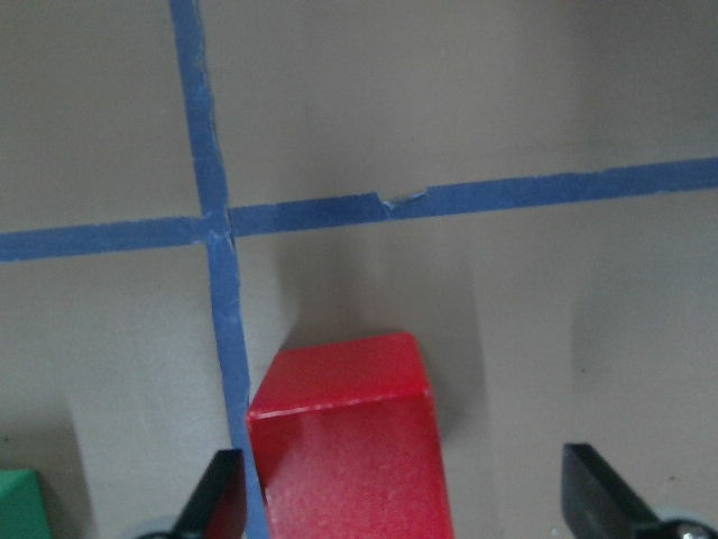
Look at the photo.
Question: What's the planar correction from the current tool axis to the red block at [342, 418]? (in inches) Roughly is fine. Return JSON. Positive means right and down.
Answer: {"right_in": -1, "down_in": -1}

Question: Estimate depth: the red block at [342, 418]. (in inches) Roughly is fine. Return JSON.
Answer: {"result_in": 5}

